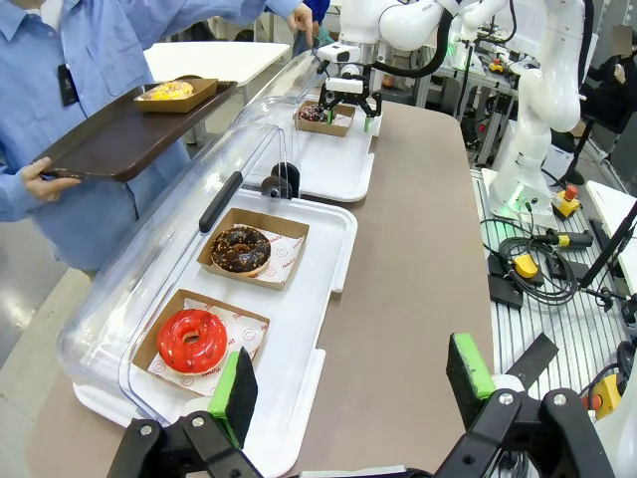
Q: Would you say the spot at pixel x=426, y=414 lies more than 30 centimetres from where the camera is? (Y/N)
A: Y.
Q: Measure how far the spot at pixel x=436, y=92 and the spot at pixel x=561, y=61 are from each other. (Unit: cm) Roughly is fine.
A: Around 193 centimetres.
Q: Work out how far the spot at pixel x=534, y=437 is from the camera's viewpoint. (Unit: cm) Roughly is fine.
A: Around 8 centimetres.
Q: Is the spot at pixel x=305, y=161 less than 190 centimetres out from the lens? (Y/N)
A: Y.
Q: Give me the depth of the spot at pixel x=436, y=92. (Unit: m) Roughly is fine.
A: Around 2.36 metres.
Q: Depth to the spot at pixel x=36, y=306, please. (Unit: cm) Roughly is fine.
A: Around 132 centimetres.
